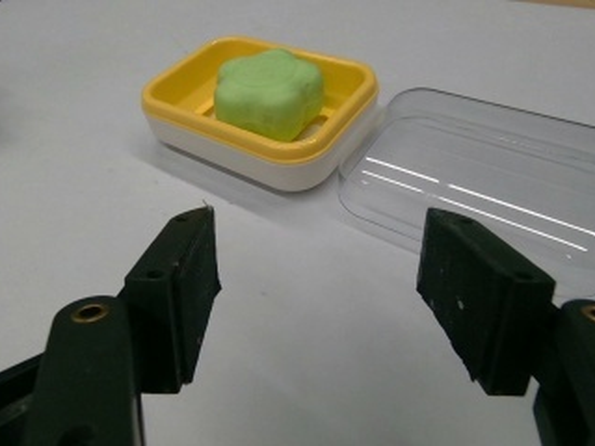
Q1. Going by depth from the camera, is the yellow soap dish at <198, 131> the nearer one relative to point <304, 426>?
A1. No

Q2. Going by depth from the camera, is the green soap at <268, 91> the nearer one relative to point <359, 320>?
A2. No

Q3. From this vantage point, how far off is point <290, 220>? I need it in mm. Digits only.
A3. 215

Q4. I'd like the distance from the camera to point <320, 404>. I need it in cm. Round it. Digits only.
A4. 15

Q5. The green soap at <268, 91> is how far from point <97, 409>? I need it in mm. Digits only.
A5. 192

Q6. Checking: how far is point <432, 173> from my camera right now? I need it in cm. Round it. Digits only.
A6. 23

